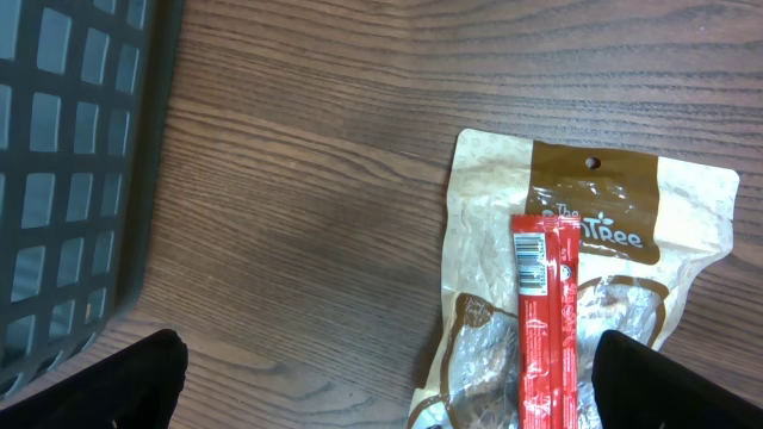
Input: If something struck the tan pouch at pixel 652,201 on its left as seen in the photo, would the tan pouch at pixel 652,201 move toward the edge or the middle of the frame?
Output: the edge
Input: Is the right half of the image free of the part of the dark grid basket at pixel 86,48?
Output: yes
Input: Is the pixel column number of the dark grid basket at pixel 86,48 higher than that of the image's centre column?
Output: no
